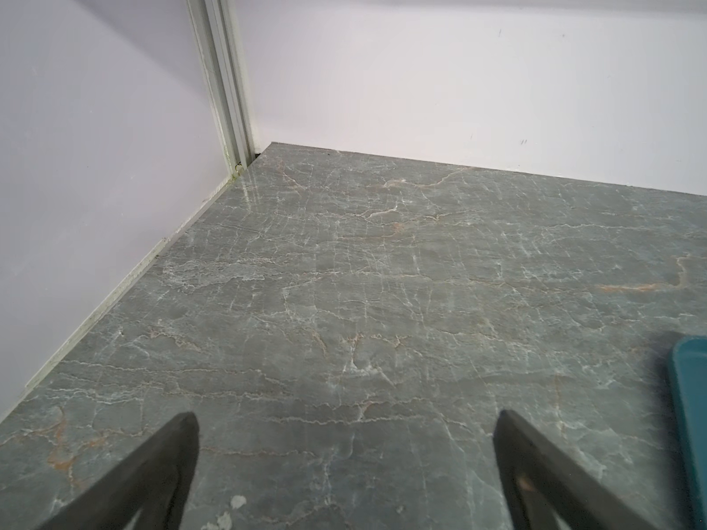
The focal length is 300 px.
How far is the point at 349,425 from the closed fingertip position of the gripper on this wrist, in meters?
0.100

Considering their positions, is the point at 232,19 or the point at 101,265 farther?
the point at 232,19

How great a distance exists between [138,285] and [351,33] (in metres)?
0.356

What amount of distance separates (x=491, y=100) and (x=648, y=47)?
14.6 centimetres

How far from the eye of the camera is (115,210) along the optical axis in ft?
0.914

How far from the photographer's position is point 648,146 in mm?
376

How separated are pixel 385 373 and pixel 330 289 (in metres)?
0.082

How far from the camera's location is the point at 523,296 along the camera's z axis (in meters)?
0.261

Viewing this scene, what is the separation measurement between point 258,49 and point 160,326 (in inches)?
13.93

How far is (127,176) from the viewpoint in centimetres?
28.7

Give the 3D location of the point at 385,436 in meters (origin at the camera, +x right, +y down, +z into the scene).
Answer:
(0.019, 0.097, 0.183)

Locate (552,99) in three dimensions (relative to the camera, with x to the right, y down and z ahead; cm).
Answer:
(23.5, -18.4, 36.4)

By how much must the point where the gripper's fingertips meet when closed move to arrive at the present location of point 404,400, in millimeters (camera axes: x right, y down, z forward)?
(37, 34, 101)

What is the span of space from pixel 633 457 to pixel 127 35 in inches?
19.65

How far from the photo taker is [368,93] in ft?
1.311

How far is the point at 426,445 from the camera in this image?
18.0 cm

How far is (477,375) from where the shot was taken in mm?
211

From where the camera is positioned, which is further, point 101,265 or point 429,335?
point 101,265

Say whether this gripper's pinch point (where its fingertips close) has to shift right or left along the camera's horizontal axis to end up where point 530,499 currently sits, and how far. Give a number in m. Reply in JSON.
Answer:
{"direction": "right", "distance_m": 0.052}

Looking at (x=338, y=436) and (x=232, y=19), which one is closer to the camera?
(x=338, y=436)

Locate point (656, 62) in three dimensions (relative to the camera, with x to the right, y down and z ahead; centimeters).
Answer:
(31.7, -20.0, 32.6)

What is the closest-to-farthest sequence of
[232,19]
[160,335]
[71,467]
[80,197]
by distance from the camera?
[71,467] → [160,335] → [80,197] → [232,19]

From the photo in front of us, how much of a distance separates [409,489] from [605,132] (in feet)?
1.425

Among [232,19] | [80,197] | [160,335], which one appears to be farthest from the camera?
[232,19]

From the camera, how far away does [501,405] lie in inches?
7.79

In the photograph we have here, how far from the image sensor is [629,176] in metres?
0.397

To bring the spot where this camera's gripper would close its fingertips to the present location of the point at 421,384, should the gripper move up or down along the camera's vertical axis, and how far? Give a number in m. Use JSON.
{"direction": "down", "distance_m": 0.026}
